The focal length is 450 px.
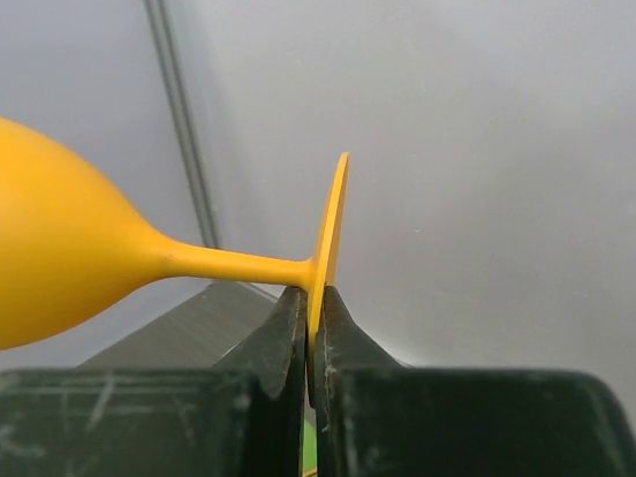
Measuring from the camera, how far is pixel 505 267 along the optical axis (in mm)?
528

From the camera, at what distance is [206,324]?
82.9 cm

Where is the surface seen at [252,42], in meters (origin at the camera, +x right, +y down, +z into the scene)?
(-0.094, -0.285, 0.655)

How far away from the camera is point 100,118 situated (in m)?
0.743

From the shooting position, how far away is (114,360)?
769mm

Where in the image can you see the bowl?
(35,247)

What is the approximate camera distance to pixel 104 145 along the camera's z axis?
760 millimetres

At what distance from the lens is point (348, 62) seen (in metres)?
0.560

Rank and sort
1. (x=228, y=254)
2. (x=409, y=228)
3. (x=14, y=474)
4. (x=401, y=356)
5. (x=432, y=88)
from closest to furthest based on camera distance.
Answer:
(x=14, y=474) → (x=228, y=254) → (x=432, y=88) → (x=409, y=228) → (x=401, y=356)

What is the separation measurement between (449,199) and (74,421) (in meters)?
0.543

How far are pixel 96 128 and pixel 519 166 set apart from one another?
0.646 meters

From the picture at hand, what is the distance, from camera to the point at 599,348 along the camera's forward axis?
48.9 cm

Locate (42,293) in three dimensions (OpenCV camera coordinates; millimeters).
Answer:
(-75, 15, 122)

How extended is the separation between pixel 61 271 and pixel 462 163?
1.515 feet

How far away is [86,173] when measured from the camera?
0.139 m

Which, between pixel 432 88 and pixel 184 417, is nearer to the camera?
pixel 184 417

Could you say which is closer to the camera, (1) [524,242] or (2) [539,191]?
(2) [539,191]

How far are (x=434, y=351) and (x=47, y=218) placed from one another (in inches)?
24.58
